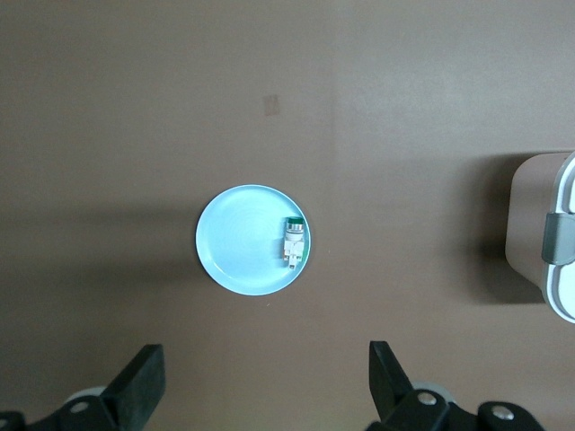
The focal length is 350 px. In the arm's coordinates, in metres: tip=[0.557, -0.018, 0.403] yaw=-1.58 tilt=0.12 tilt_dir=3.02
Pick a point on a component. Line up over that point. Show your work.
Component: at (294, 245)
Spot straight below the gripper: (287, 205)
Error right in the picture ≈ 0.011 m
Error up in the picture ≈ -0.058 m
Picture right, in the arm's axes = (cos(yaw), sin(yaw)) = (cos(-1.58), sin(-1.58)) = (-0.009, -1.000)
Picture up, in the arm's axes = (-sin(yaw), cos(yaw)) = (1.000, -0.009)
Move = error right · picture right + error up · picture up = 0.011 · (-0.009, -1.000) + (-0.058) · (1.000, -0.009) = (-0.058, -0.010) m
New position = tip + move = (0.557, -0.018) + (-0.058, -0.010) = (0.499, -0.028) m
Length of the move = √((-0.058)² + (-0.010)²) = 0.059 m
Lined up to begin with (within 0.02 m)? 0.059 ≥ 0.02, so no
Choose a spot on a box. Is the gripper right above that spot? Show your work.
Box: at (561, 243)
Spot straight below the gripper: (287, 205)
Error right in the picture ≈ 0.335 m
Error up in the picture ≈ -0.028 m
Picture right, in the arm's axes = (cos(yaw), sin(yaw)) = (cos(-1.58), sin(-1.58)) = (-0.009, -1.000)
Picture up, in the arm's axes = (-sin(yaw), cos(yaw)) = (1.000, -0.009)
Move = error right · picture right + error up · picture up = 0.335 · (-0.009, -1.000) + (-0.028) · (1.000, -0.009) = (-0.031, -0.335) m
New position = tip + move = (0.557, -0.018) + (-0.031, -0.335) = (0.526, -0.353) m
Length of the move = √((-0.031)² + (-0.335)²) = 0.336 m
Lined up (within 0.02 m)? 0.336 ≥ 0.02, so no
